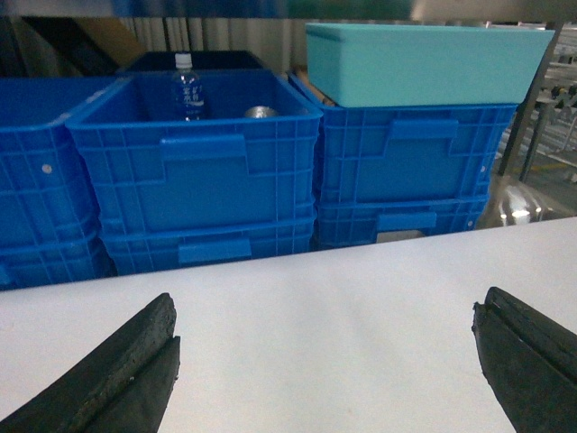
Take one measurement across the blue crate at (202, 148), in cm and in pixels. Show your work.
True span ≈ 28.9 cm
Opposite edges: (85, 159), (315, 138)
Span in pixels = √((315 − 85)² + (159 − 138)²) = 231 px
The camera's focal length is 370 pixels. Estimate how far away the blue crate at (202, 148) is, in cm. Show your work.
Depth = focal length × true span / span in pixels = 370 × 28.9 / 231 = 46.3 cm
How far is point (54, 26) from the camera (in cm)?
108.0
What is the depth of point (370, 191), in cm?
59.1
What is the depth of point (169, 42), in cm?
175.5
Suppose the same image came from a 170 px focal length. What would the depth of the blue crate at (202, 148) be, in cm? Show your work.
Depth = focal length × true span / span in pixels = 170 × 28.9 / 231 = 21.3 cm
